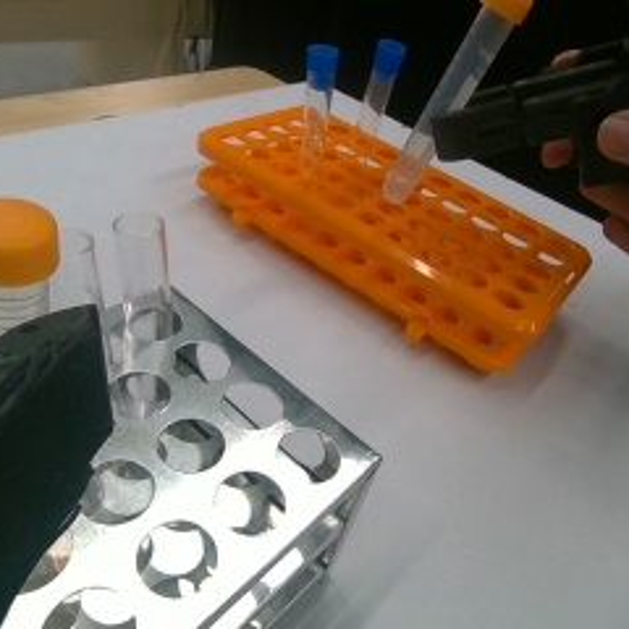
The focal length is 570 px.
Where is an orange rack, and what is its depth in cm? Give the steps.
Pixel: (452, 260)
Opposite edges: (199, 136), (548, 318)
Size in the image = sqrt((548 - 199)**2 + (318 - 136)**2) = 394 px
Real size ~ 23.9 cm
Depth = focal length * real size / size in the image = 570 * 23.9 / 394 = 34.6 cm
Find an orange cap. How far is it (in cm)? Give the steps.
Pixel: (6, 226)
Opposite edges: (7, 200), (7, 286)
Size in the image = 286 - 200 = 86 px
Real size ~ 2.1 cm
Depth = focal length * real size / size in the image = 570 * 2.1 / 86 = 13.9 cm
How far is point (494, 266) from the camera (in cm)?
32.8
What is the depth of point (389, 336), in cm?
33.0
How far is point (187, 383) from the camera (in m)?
0.174
